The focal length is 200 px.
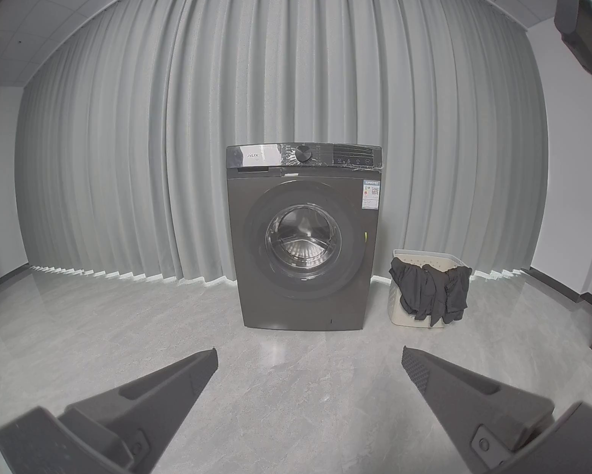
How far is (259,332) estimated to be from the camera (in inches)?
35.88

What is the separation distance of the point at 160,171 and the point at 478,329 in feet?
7.419

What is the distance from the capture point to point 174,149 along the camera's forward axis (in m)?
1.177

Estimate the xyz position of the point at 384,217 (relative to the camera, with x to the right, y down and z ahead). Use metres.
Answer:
(0.631, -0.145, 1.338)

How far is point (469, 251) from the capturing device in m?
1.344

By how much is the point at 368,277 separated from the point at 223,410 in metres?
0.768

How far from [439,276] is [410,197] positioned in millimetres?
694

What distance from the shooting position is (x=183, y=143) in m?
1.194

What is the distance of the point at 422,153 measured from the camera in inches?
46.10

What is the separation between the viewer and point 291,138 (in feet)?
3.908

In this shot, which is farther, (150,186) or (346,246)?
(150,186)

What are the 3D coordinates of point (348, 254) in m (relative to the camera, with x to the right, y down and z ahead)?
(0.204, 0.067, 0.751)

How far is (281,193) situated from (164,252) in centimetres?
119.9

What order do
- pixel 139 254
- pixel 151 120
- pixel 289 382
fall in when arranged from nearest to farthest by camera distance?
1. pixel 289 382
2. pixel 151 120
3. pixel 139 254

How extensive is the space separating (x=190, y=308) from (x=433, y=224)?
1.802 meters

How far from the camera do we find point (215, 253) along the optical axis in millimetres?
1405

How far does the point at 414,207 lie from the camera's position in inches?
50.51

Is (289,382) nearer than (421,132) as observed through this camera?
Yes

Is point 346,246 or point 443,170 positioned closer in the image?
point 346,246

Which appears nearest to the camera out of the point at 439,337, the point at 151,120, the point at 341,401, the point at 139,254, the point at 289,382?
the point at 341,401

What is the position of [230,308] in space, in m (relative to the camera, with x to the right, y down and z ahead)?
(-0.398, 0.427, 1.107)

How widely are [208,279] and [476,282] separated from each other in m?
2.222

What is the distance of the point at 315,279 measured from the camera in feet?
2.619
